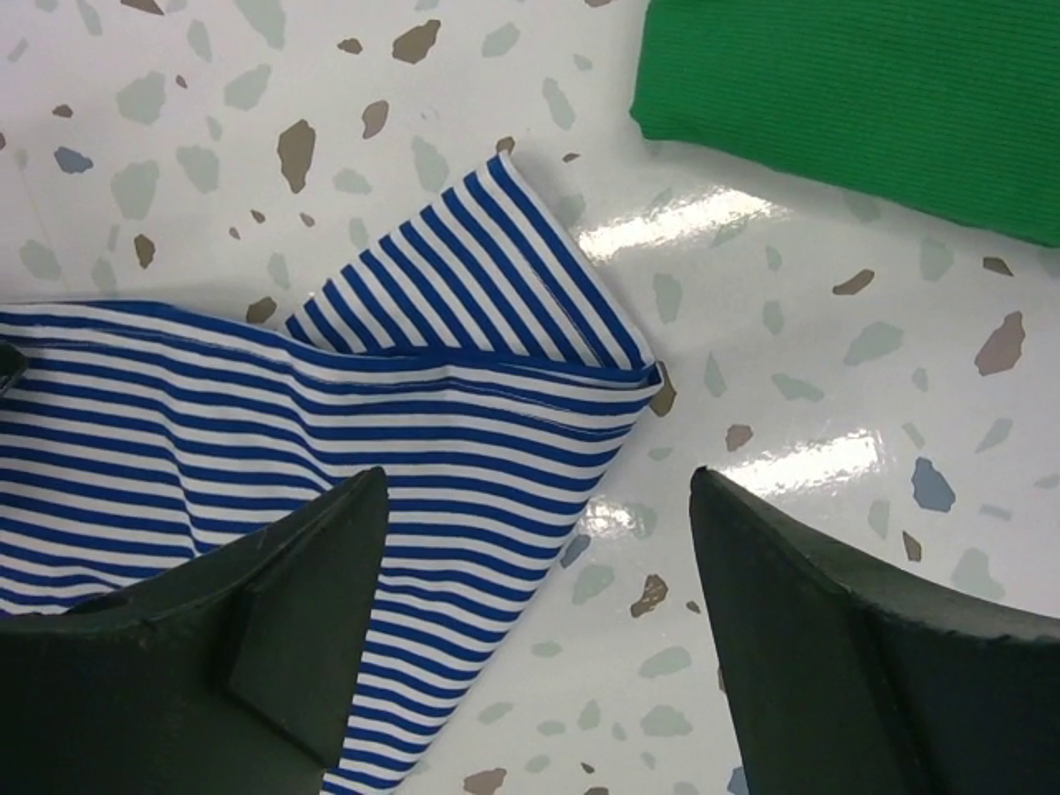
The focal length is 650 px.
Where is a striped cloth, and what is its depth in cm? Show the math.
Pixel: (466, 360)
Endpoints: (113, 301), (552, 562)
Apparent size = √((552 - 113)² + (562 - 301)²) = 511 px
Real size ≈ 19.7 cm
Depth = focal length × real size / apparent size = 650 × 19.7 / 511 = 25.1 cm
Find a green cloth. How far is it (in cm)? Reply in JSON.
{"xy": [918, 103], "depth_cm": 17.4}
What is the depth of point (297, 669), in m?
0.10
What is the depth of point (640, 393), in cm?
22.1
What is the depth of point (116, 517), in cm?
27.3
